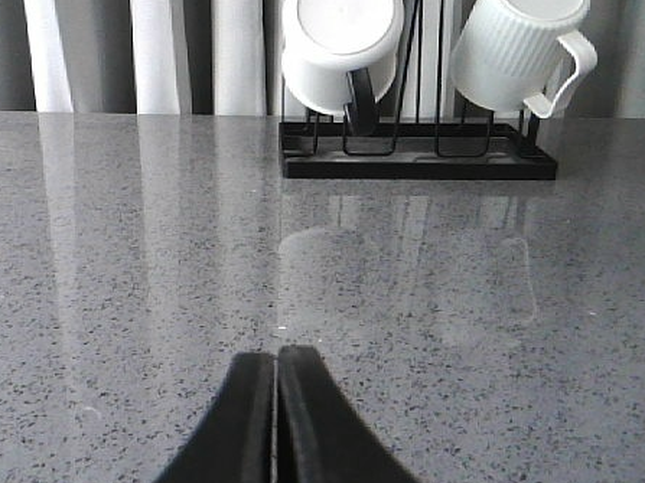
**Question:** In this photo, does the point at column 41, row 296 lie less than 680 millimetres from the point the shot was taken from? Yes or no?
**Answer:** yes

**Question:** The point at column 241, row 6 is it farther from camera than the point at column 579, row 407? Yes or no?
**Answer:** yes

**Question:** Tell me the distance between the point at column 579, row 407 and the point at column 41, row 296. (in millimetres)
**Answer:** 274 millimetres

